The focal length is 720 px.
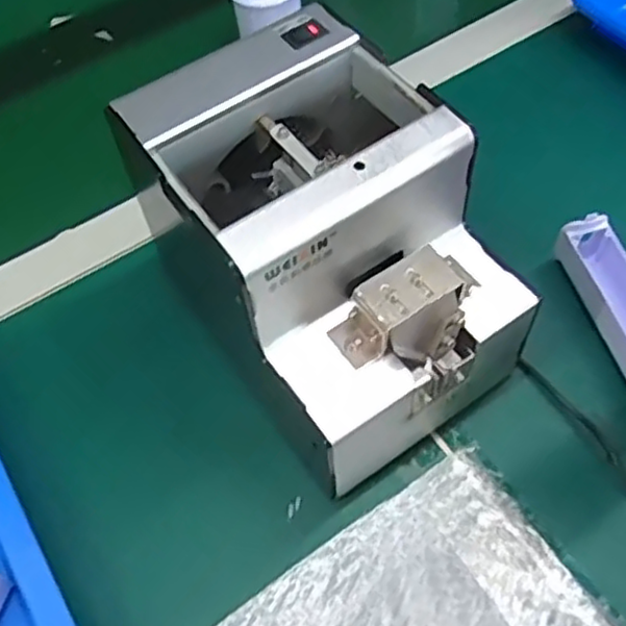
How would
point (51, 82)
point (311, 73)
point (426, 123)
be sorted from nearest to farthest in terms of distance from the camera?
1. point (426, 123)
2. point (311, 73)
3. point (51, 82)

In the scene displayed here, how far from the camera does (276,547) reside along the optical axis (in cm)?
36.9

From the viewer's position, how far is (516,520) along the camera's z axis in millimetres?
368

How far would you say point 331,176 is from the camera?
0.30 metres

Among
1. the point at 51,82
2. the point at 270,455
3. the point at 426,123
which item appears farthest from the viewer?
the point at 51,82

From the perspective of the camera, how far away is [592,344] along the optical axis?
416mm

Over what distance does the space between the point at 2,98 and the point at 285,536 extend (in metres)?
0.50

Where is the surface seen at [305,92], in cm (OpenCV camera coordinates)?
(-0.4, -11.0, 35.6)

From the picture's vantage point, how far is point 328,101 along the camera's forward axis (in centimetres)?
36.9

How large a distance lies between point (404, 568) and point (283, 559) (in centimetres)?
5.9

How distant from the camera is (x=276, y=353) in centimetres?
33.1

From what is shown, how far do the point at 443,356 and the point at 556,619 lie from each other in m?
0.13

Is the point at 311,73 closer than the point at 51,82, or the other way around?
the point at 311,73

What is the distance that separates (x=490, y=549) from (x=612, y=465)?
0.08m

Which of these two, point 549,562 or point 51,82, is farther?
point 51,82

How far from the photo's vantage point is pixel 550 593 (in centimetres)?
34.7

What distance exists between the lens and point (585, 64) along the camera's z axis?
0.55m

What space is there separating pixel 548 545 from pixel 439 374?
0.10m

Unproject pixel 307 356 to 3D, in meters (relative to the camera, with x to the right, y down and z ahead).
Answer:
(-0.002, 0.020, 0.331)

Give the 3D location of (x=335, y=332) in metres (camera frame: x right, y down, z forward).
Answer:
(0.011, 0.009, 0.340)

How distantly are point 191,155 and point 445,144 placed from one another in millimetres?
117

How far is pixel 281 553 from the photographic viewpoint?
1.203 ft

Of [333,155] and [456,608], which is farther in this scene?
[333,155]
